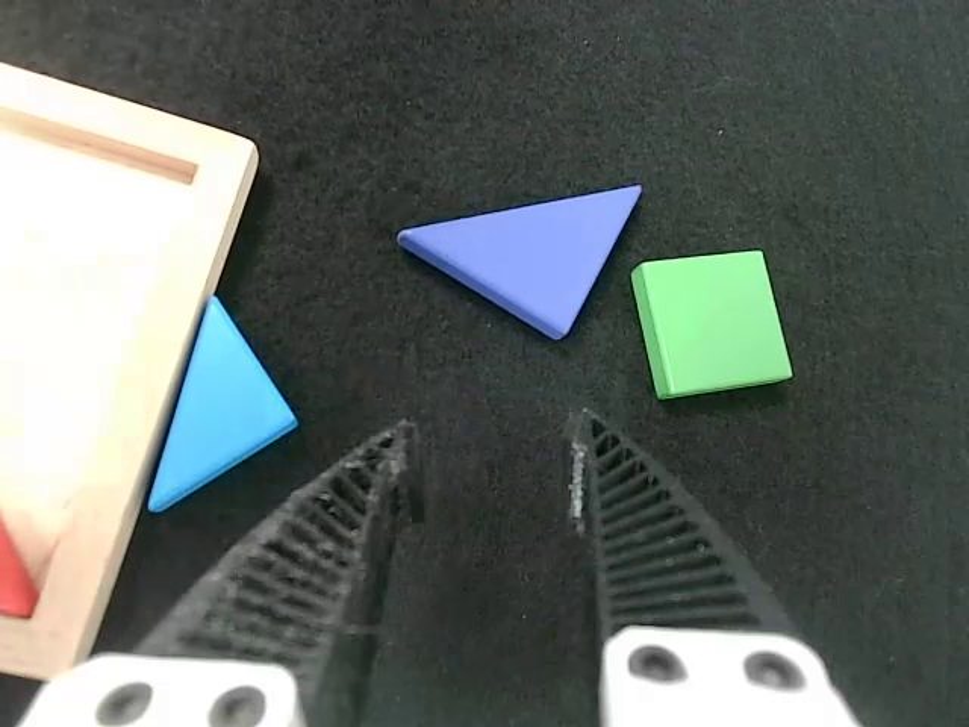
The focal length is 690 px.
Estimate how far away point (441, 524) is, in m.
0.160
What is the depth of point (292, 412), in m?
0.152
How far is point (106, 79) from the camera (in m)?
0.169
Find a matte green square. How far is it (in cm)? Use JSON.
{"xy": [709, 323], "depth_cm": 17.6}
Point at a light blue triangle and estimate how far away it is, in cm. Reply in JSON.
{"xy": [212, 403], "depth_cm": 14.9}
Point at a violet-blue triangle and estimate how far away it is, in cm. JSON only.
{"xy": [530, 256], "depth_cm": 17.2}
